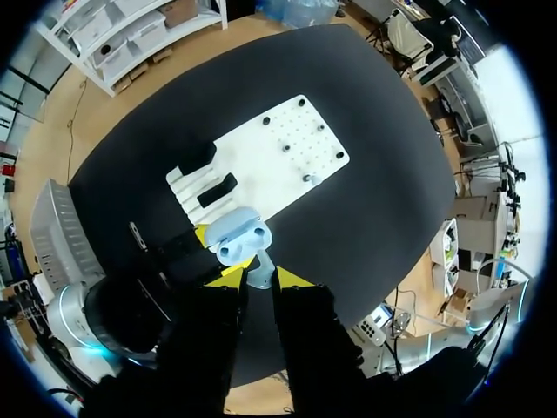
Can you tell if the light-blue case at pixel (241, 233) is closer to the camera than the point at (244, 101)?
yes
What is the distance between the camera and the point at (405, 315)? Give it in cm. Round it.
approximately 107 centimeters
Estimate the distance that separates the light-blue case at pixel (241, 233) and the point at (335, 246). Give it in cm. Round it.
approximately 24 centimeters
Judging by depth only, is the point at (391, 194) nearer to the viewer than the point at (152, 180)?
no
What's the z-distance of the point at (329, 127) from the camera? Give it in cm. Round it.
approximately 32 centimeters
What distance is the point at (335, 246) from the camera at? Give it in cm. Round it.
approximately 32 centimeters
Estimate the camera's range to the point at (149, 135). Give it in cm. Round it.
approximately 28 centimeters
